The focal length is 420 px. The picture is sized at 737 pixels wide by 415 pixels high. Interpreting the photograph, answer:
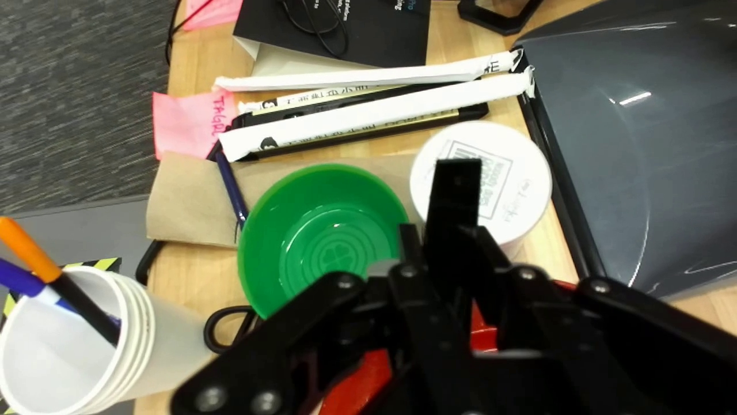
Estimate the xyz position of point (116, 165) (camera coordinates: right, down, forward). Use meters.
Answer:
(-0.951, -0.158, 1.593)

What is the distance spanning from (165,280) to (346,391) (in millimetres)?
181

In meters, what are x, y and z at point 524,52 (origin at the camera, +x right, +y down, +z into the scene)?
(0.133, -0.133, 0.362)

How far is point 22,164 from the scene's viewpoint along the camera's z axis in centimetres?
168.8

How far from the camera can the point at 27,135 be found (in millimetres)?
1737

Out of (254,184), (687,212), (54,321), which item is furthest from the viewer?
(254,184)

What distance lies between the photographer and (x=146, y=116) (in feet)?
5.409

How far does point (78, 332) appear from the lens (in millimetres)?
264

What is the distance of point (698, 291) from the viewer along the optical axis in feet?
0.901

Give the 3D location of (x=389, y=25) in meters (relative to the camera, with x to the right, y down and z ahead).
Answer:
(0.019, -0.169, 0.392)

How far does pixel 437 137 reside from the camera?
0.255m

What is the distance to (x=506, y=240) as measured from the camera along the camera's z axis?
0.748 feet

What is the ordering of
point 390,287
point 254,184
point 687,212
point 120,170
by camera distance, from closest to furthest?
point 390,287 < point 687,212 < point 254,184 < point 120,170

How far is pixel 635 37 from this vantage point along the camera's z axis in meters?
0.343

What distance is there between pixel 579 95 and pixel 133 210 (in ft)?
5.070

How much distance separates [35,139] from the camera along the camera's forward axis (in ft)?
5.641

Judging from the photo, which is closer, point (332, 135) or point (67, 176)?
point (332, 135)

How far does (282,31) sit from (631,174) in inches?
11.91

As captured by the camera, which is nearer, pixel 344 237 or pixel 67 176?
pixel 344 237

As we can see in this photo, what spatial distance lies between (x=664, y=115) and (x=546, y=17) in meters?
0.134

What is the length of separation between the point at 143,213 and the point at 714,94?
1.586 metres

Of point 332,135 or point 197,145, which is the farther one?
point 197,145

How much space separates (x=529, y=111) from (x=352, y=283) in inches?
11.22
